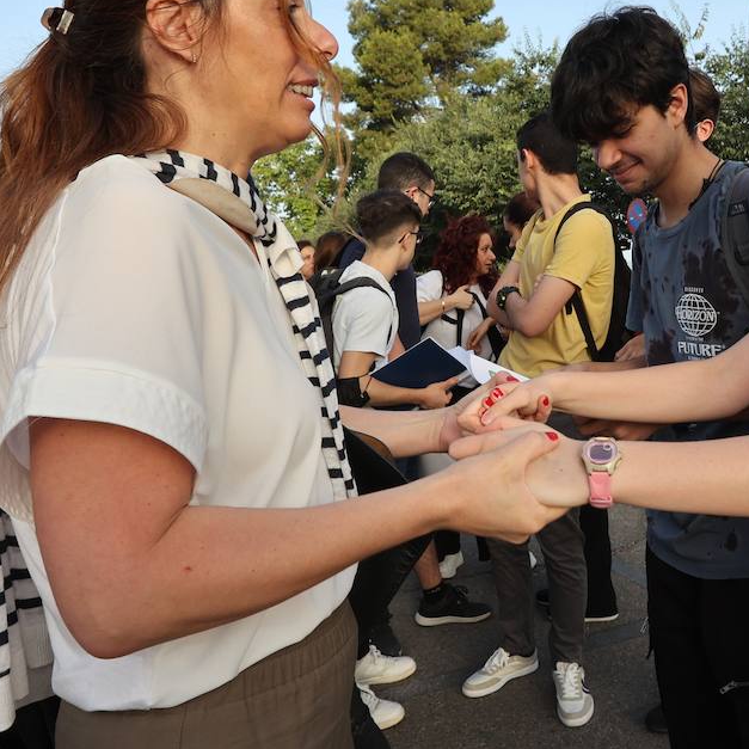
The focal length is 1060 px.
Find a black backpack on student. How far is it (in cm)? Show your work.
Position in the image: (619, 294)
Edge pixels: (585, 200), (611, 361)
Span in the image = sqrt((611 - 585)^2 + (361 - 200)^2) = 163 px
Actual span ≈ 29.5 cm
Distance = focal length * actual span / span in the image = 1060 * 29.5 / 163 = 191.8 cm
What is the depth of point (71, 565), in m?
0.580
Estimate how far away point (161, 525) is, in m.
0.589
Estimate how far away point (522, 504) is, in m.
0.702
